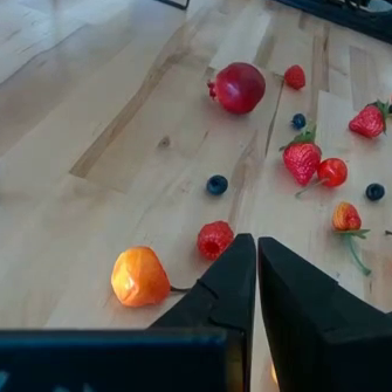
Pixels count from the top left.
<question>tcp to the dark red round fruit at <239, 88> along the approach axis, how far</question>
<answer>27.4 centimeters in the pointing direction.</answer>
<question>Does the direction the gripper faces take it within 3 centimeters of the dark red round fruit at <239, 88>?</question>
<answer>Yep</answer>
